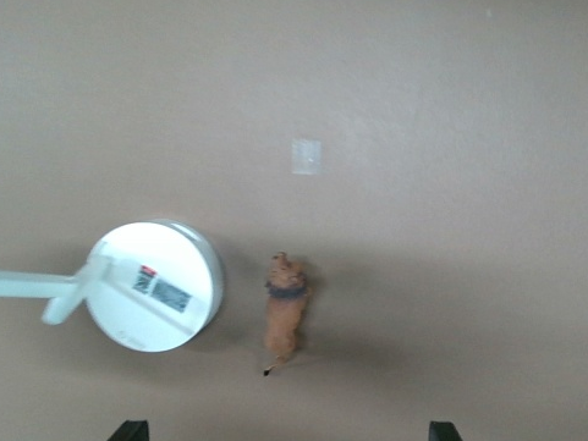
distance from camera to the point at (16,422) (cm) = 49.2
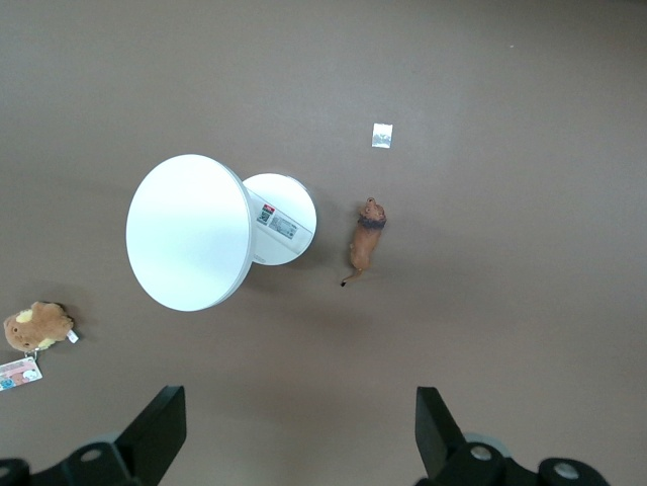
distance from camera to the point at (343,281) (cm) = 54.4
